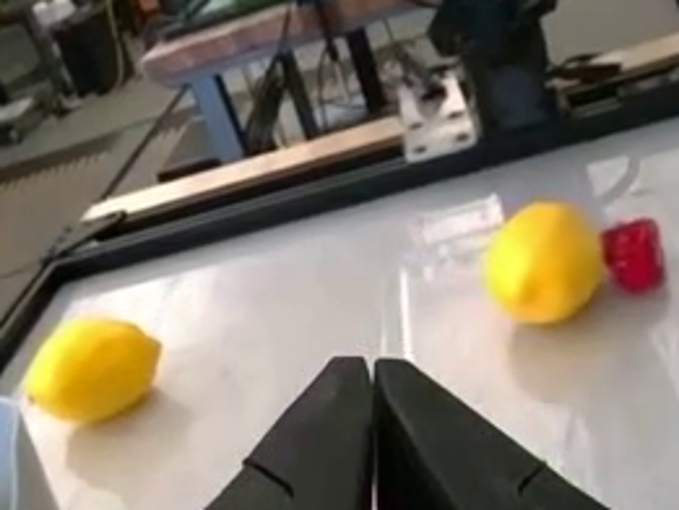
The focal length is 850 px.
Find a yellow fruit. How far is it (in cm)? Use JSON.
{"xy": [89, 381], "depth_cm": 42.8}
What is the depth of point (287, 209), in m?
0.60
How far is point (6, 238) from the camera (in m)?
3.62
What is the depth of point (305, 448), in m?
0.08
